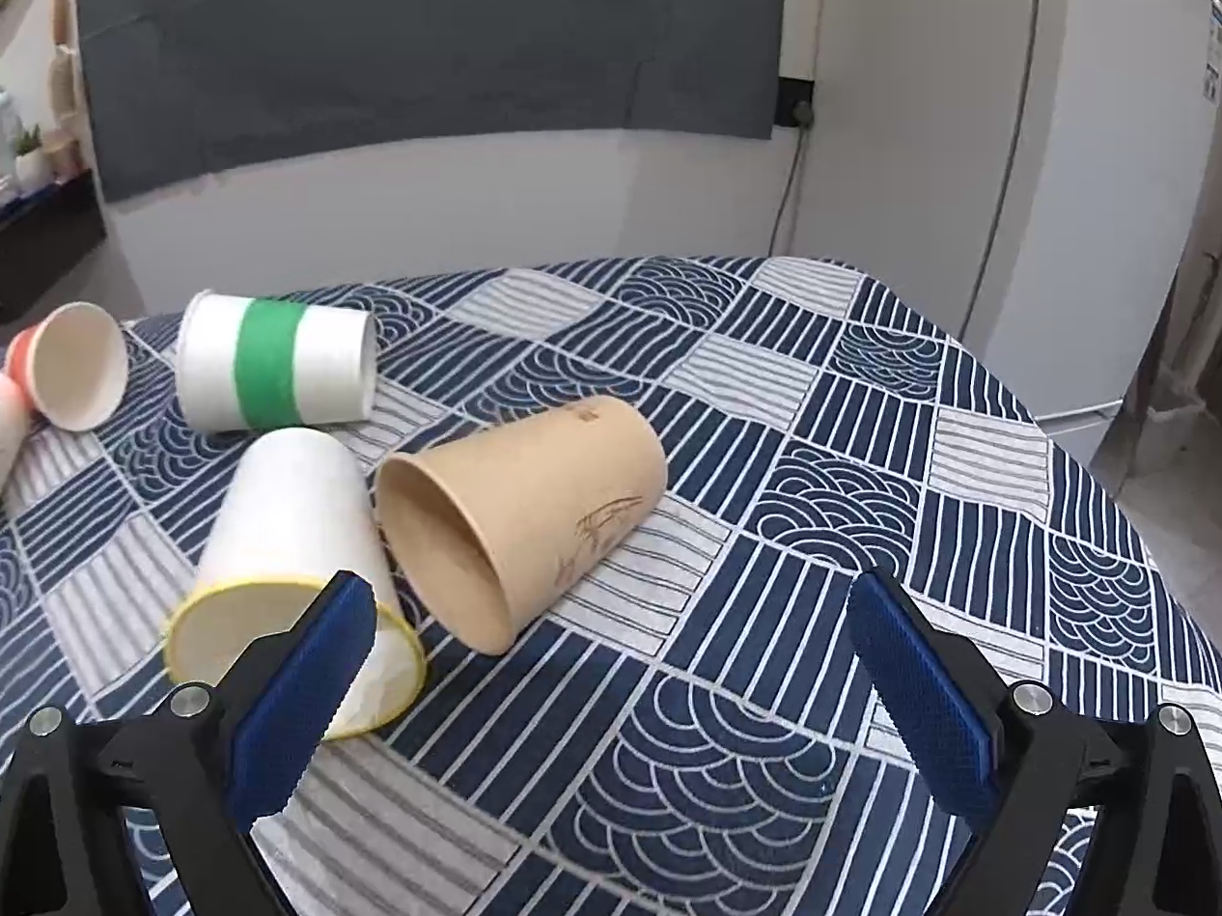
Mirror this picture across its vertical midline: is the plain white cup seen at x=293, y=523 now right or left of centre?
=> right
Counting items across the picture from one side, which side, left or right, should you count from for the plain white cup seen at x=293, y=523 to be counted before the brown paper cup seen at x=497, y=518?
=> left
